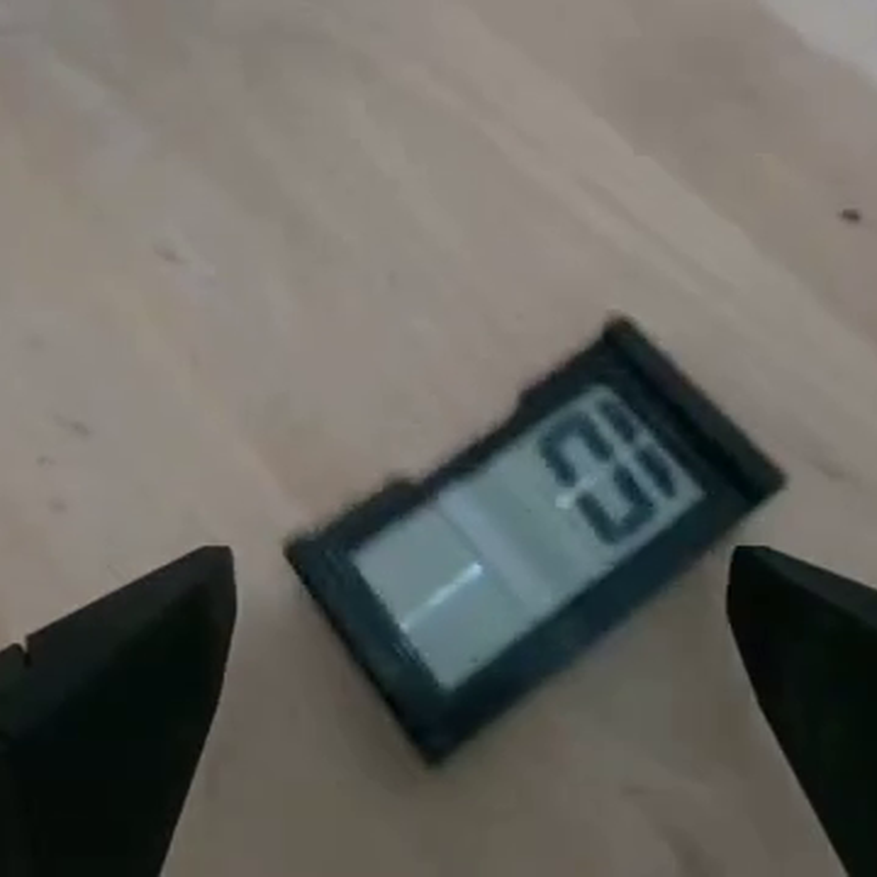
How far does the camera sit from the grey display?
About 11.2 centimetres.
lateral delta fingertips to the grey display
0.8 centimetres right to line up with the grey display.
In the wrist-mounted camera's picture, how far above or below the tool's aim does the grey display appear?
0.5 centimetres up in the wrist view.
